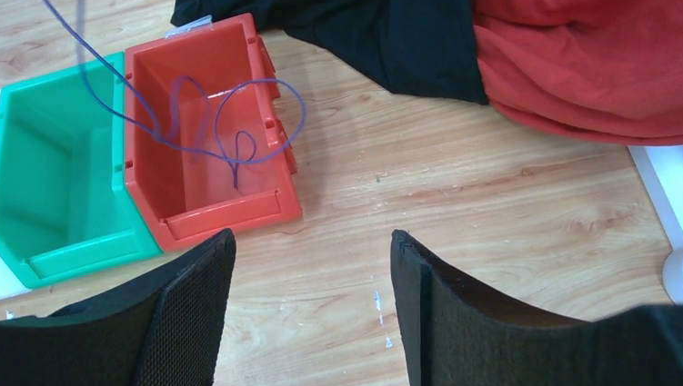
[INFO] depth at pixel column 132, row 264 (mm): 347
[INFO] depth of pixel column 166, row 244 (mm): 311
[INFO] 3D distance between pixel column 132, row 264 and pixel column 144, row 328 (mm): 314
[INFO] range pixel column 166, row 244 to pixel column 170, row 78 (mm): 167
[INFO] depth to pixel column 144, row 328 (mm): 74
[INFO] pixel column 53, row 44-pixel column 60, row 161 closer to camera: pixel column 60, row 161
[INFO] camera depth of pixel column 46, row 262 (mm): 310
